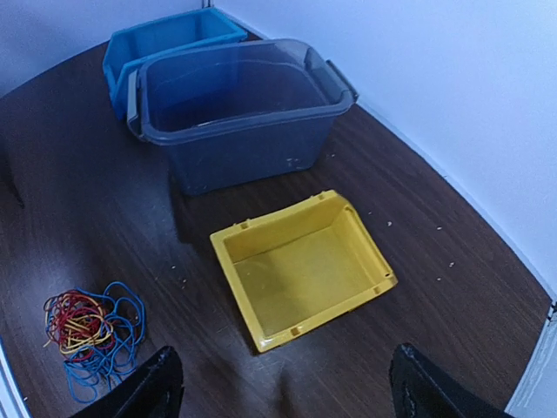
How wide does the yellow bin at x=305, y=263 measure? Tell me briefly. Close to 0.117 m.
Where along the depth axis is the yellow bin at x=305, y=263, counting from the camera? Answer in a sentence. Its depth is about 0.352 m.
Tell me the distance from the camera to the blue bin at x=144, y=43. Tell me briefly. 0.456 m, roughly.
